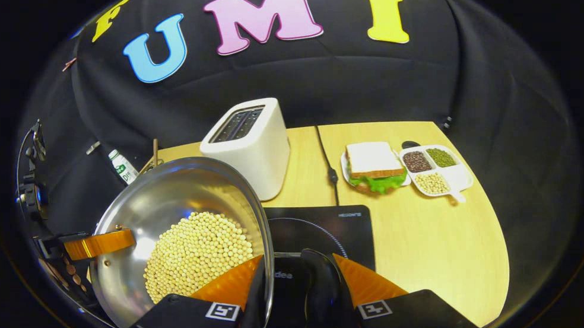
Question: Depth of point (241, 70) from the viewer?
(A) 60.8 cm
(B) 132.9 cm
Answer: (A)

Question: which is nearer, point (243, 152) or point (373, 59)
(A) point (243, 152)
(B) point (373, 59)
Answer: (A)

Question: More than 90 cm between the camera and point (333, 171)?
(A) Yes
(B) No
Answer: (B)

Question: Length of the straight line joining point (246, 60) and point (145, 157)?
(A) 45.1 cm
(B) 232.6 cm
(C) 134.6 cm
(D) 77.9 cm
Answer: (D)

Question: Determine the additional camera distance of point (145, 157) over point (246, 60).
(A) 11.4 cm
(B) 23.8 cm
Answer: (B)

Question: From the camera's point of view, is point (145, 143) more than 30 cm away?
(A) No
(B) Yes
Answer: (B)

